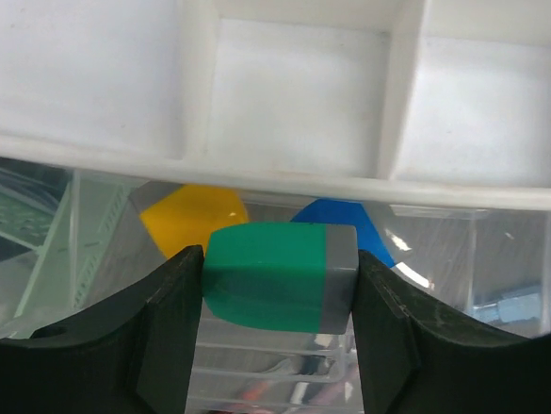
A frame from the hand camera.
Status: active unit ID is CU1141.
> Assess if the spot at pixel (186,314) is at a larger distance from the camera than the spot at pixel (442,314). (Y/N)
Y
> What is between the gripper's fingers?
It is a block with a green part and a grey end.
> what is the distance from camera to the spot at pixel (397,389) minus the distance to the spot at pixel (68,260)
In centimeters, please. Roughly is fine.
My estimate is -22 centimetres.
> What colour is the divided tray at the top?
The divided tray is white.
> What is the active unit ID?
The active unit ID is CU1141.
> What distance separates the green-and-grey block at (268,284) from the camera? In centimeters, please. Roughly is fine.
About 13 centimetres.
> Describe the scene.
A black gripper holds a green and grey block just below a white tray with empty compartments. Behind it are a yellow object and a blue object, along with clear plastic containers.
